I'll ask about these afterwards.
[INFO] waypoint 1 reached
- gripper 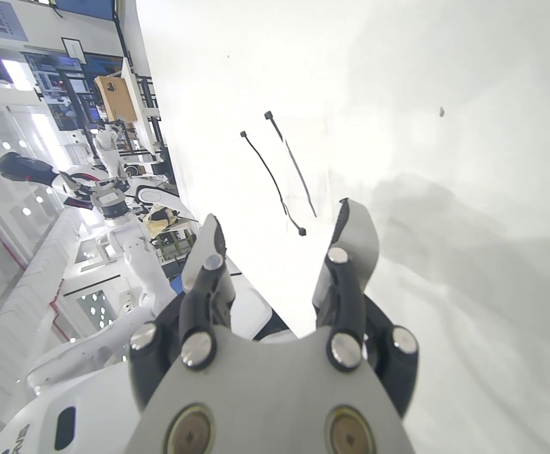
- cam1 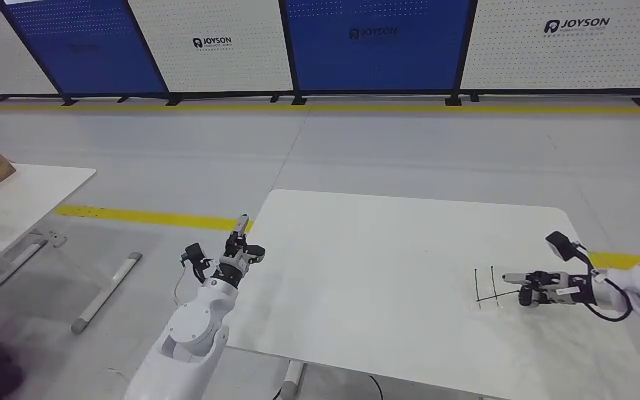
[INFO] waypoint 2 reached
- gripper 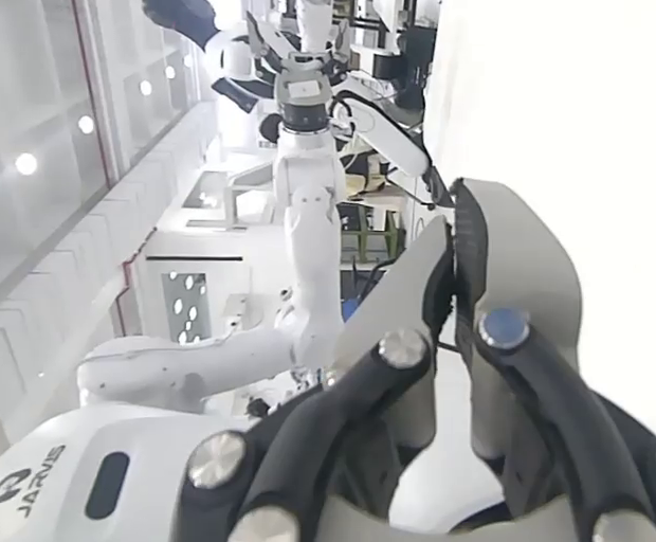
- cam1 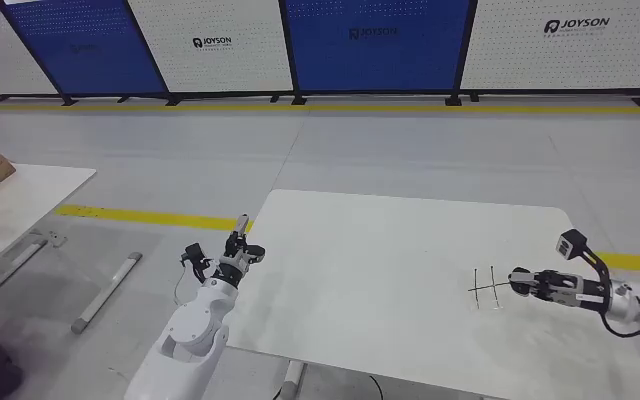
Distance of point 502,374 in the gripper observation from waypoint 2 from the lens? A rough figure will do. 3 in
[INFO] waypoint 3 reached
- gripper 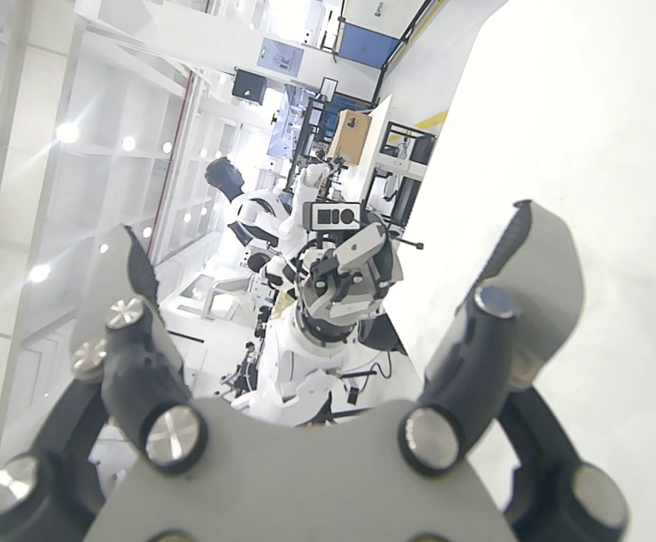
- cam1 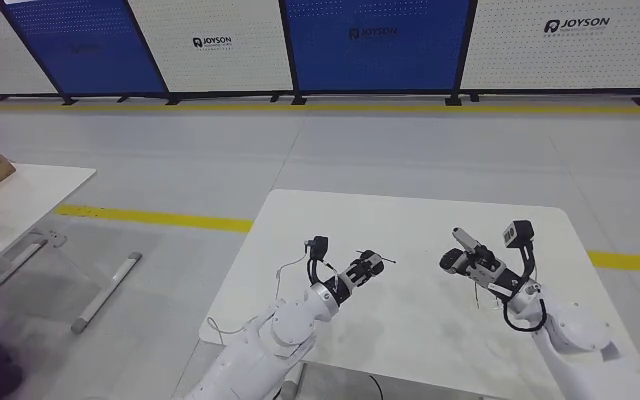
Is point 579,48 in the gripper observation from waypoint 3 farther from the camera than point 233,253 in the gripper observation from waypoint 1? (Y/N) N
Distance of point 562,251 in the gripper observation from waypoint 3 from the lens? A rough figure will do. 3 in
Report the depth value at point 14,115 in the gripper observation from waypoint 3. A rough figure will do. 103 in
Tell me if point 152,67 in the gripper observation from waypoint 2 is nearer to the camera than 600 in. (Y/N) Y
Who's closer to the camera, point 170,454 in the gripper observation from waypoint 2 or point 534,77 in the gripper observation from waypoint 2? Point 534,77 in the gripper observation from waypoint 2
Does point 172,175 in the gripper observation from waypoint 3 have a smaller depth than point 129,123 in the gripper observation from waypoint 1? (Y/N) N
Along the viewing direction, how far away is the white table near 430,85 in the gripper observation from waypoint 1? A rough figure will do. 4 in
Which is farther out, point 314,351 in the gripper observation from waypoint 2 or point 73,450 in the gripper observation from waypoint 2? Point 314,351 in the gripper observation from waypoint 2
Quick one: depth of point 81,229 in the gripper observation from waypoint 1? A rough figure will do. 167 in
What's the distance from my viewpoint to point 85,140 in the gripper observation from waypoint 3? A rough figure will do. 133 in
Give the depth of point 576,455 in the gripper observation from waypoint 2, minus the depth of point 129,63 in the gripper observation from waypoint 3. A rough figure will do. -130 in
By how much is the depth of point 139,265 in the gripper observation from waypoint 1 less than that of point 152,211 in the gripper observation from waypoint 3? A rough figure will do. 168 in
